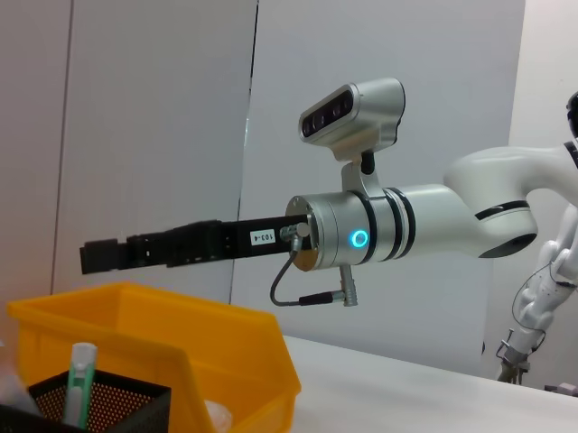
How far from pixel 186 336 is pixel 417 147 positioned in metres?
0.466

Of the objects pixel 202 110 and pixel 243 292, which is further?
pixel 243 292

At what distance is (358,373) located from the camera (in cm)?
72.6

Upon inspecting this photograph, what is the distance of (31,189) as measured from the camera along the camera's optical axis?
497mm

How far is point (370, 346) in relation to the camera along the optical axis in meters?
0.851

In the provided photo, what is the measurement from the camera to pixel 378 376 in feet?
2.366

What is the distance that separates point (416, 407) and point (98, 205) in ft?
1.374

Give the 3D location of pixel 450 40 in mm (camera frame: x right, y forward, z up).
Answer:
(243, 807, 261)

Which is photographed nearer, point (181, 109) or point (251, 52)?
point (181, 109)

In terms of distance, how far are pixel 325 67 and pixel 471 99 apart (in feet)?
0.730

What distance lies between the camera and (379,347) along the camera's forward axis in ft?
2.781

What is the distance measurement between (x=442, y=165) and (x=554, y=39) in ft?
6.387

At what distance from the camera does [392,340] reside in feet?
2.763

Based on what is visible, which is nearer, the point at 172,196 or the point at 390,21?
the point at 172,196

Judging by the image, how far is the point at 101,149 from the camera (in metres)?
0.577

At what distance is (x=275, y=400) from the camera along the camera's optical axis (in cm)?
46.3

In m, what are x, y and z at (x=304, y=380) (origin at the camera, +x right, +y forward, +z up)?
(0.027, 0.684, -0.200)
